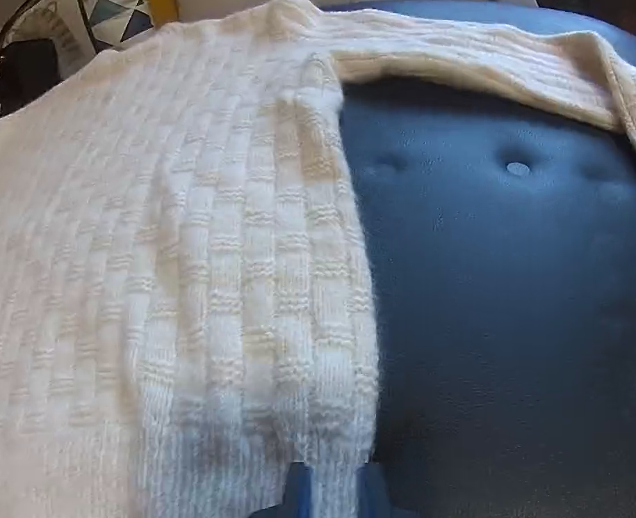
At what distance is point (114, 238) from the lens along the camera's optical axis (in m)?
0.233

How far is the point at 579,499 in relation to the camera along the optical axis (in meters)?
0.125

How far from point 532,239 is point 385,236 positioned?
7.6 cm

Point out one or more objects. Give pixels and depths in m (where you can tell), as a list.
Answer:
- black handbag [16, 76]
- black padded ottoman [586, 326]: 0.168 m

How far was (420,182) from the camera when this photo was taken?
232 millimetres

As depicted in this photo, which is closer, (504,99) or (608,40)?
(504,99)

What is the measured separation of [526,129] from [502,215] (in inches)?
3.43

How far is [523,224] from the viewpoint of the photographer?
20.5cm

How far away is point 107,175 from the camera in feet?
0.914

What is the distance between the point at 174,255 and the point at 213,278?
3.0cm

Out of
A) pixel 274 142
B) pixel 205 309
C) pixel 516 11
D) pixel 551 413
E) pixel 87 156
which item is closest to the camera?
pixel 551 413

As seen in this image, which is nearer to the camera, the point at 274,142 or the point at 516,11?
the point at 274,142

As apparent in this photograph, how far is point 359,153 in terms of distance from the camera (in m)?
0.254

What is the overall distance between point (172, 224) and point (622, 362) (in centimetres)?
23.7

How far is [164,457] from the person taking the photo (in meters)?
0.149

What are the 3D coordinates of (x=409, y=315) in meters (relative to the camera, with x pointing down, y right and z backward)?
(0.024, 0.040, -0.184)

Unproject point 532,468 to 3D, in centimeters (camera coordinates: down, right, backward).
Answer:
(7.8, 8.4, -13.6)

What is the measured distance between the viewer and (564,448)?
0.455 feet
